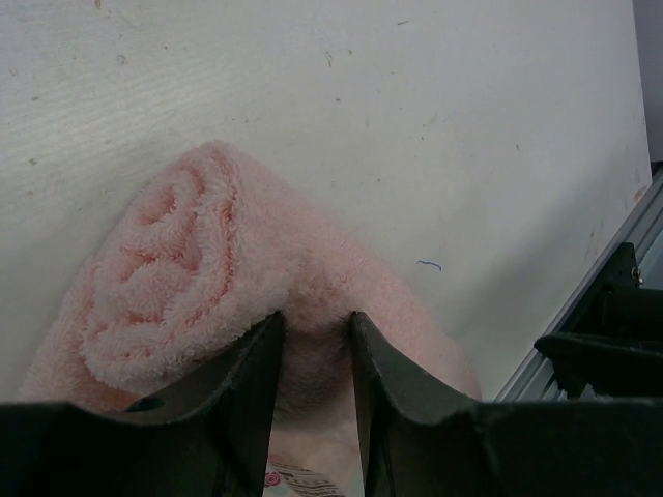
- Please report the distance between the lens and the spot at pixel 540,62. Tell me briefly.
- 13.1 inches, roughly.
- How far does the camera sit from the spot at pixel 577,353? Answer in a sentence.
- The camera is 6.8 inches from the spot at pixel 577,353.
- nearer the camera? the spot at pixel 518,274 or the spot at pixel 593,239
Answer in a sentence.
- That would be the spot at pixel 518,274.
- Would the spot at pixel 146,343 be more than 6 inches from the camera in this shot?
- No
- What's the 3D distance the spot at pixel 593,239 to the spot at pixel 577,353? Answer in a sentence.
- That's roughly 11.6 inches.
